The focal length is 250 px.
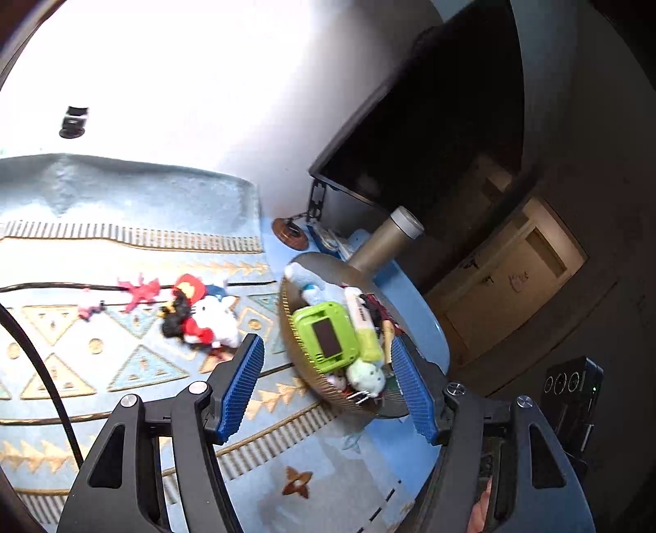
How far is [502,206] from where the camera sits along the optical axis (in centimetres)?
135.5

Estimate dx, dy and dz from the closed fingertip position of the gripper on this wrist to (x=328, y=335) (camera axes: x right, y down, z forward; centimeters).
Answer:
(0.4, 2.7, 11.6)

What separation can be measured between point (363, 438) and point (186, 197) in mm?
406

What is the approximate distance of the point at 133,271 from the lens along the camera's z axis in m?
0.226

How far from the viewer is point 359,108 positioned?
29.3 cm

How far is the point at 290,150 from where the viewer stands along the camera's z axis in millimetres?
409

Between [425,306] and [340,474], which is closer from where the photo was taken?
[340,474]

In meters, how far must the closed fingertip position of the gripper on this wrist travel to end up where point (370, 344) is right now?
0.145

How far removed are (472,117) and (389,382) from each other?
1.717 feet

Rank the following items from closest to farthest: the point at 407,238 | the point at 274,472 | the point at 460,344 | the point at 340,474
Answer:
1. the point at 274,472
2. the point at 340,474
3. the point at 407,238
4. the point at 460,344

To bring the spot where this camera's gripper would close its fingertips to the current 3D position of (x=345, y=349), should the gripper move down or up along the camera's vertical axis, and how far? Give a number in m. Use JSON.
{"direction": "down", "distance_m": 0.042}

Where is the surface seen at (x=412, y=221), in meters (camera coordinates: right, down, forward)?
(0.167, -0.099, 0.452)

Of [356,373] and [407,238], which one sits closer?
[356,373]

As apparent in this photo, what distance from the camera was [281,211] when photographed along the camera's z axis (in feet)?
1.694

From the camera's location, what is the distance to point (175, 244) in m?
0.294

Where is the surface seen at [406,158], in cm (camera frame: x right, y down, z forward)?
(14.7, -20.6, 40.1)

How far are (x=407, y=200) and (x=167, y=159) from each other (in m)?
0.481

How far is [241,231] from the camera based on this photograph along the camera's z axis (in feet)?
1.287

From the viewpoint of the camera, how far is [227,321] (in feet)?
0.792

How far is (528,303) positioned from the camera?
2.663m

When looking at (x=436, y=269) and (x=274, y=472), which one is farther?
(x=436, y=269)

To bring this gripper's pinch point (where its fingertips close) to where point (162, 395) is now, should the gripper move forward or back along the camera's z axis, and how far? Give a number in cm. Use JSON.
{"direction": "forward", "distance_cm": 4.3}

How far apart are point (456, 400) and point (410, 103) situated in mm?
386

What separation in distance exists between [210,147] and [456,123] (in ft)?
1.459

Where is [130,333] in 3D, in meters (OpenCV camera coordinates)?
(-0.191, 0.059, 0.188)

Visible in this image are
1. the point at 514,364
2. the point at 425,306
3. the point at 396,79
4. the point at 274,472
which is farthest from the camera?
the point at 514,364

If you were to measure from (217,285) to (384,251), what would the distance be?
1.083 ft
